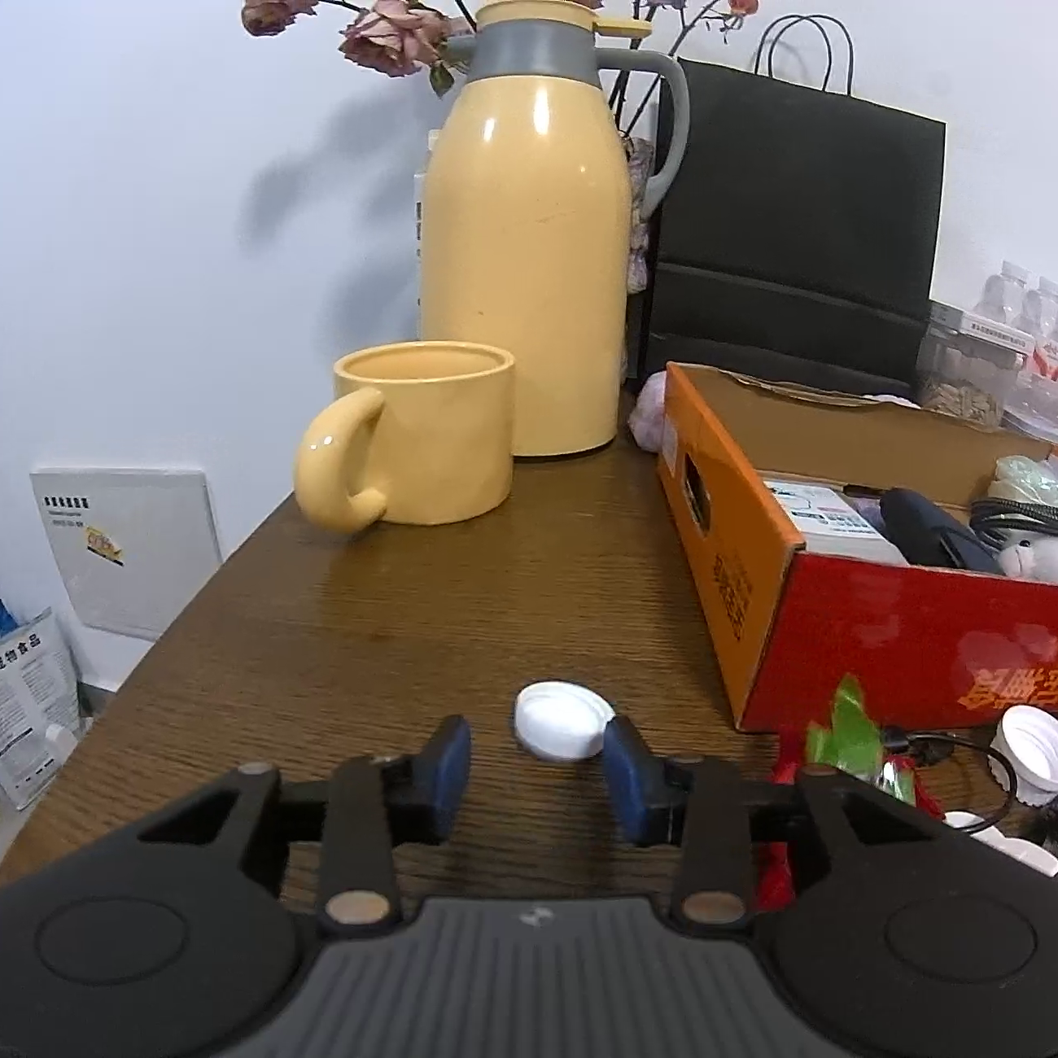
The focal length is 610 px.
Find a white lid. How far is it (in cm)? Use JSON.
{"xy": [562, 721], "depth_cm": 17.5}
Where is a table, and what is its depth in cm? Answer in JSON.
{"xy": [375, 619], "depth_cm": 23.7}
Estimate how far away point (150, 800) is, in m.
0.153
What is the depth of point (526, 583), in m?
0.264
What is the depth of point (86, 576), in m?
0.861
